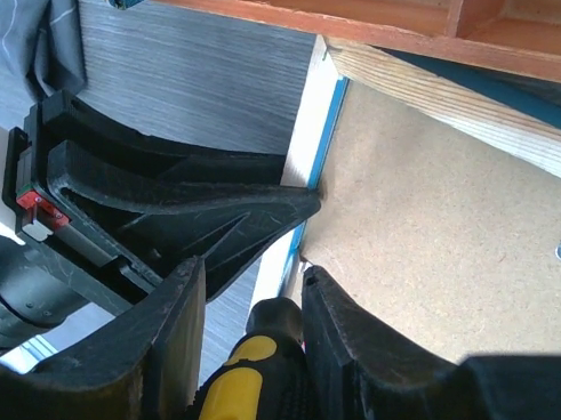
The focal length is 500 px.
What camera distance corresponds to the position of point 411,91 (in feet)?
0.633

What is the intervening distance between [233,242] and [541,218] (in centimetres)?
12.9

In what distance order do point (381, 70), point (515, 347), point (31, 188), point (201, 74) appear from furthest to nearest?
point (201, 74) > point (515, 347) > point (381, 70) > point (31, 188)

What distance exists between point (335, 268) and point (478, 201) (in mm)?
88

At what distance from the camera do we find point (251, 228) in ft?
0.767

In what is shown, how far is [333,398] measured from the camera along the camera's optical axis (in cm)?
8.5

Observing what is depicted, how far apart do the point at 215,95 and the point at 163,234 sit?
10.1 cm

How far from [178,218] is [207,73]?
4.04 inches

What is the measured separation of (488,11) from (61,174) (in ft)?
0.503

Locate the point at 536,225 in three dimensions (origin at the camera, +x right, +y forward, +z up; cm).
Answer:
(9.7, 19.0, -0.6)

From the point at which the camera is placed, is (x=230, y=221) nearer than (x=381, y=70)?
No

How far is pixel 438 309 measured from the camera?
23.4 cm

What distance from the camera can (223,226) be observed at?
22.6cm

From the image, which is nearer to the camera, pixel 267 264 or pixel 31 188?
pixel 31 188

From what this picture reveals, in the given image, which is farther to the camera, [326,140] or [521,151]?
[326,140]

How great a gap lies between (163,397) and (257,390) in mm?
21

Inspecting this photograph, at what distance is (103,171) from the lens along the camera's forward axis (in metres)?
0.188

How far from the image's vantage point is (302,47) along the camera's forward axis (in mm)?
233

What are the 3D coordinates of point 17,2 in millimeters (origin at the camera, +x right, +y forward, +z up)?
(-186, 341, 146)

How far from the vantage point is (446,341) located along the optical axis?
9.38 inches

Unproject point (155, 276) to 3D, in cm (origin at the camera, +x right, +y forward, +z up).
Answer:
(-5.4, 21.1, -2.9)

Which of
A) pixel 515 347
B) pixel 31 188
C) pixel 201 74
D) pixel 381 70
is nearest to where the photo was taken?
pixel 31 188

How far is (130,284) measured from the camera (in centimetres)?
21.4
